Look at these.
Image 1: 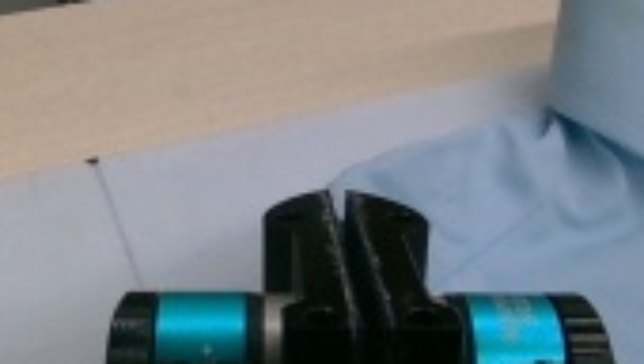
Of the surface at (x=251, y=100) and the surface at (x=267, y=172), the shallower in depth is the surface at (x=267, y=172).
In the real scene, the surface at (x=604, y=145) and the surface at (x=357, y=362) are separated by 15 cm, point to point.
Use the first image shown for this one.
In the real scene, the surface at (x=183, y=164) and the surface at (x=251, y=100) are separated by 5 cm, point to point.
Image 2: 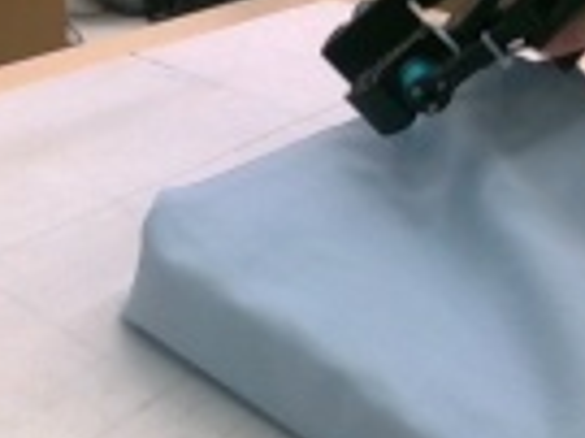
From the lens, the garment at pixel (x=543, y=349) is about 27 cm away.
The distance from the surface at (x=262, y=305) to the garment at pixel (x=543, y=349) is 8 cm.
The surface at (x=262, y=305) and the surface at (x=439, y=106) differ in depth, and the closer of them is the surface at (x=262, y=305).
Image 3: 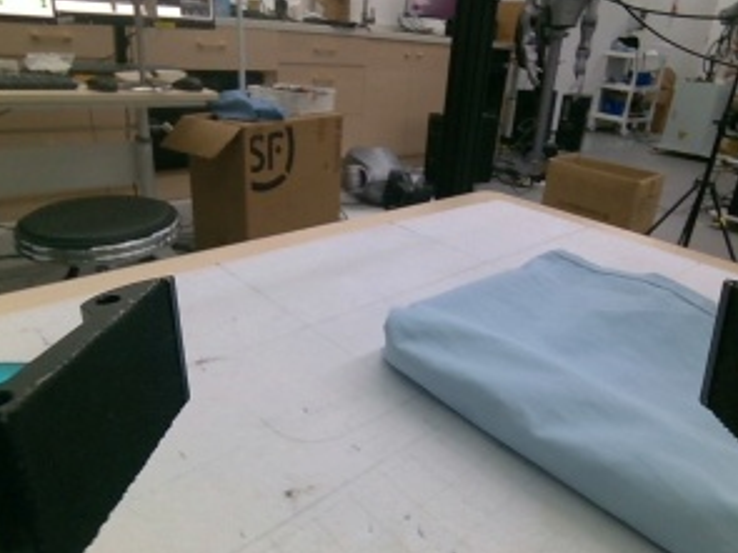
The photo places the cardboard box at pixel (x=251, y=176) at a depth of 181 cm.
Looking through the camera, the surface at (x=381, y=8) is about 349 cm away.
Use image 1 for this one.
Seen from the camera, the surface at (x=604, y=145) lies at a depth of 21 cm.
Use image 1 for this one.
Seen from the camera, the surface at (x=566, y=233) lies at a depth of 20 cm.
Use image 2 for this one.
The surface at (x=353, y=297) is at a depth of 28 cm.
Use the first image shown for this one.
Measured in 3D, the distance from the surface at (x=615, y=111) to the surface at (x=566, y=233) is 3 cm.
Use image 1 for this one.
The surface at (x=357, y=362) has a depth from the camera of 8 cm.
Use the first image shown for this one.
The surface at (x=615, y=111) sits 21 cm from the camera.
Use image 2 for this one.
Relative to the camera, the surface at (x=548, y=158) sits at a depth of 35 cm.
